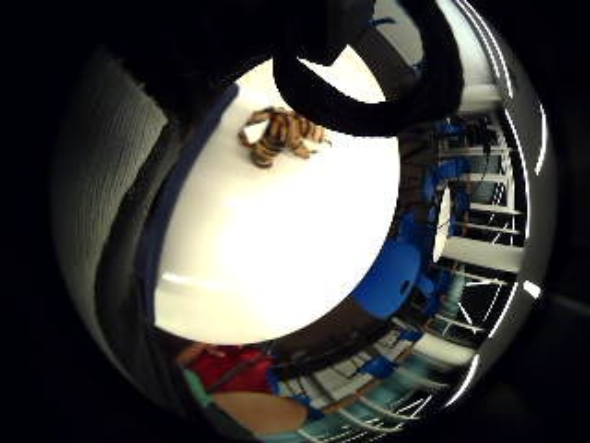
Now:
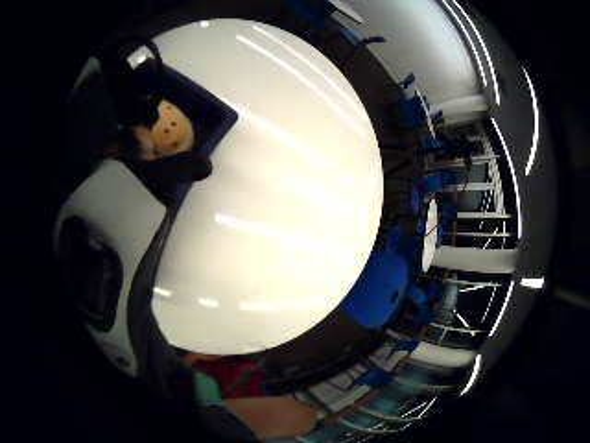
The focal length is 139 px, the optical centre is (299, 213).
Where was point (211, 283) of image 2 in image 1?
[219, 270]
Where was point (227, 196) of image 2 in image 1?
[235, 177]
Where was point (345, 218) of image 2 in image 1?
[361, 202]
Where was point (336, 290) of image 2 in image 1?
[348, 277]
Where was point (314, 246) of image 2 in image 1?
[328, 231]
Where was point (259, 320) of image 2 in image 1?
[269, 307]
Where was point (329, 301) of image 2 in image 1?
[340, 288]
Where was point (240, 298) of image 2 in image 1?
[250, 284]
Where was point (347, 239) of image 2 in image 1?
[362, 224]
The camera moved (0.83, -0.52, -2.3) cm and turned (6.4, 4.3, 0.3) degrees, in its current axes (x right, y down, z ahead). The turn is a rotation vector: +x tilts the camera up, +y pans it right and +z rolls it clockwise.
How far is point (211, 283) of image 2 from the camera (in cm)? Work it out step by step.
In image 1: (219, 270)
Lens distortion: too large to triangulate
Estimated depth ≈ 24.0 cm
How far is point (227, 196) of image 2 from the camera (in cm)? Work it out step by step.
In image 1: (235, 177)
Lens distortion: small
With the camera's turn undone = (235, 177) rotated by (-6.4, -4.3, -0.3) degrees = (223, 192)
Parallax in x = 223 - 227 = -4 px, too small to triangulate
Estimated depth ≈ 25.9 cm
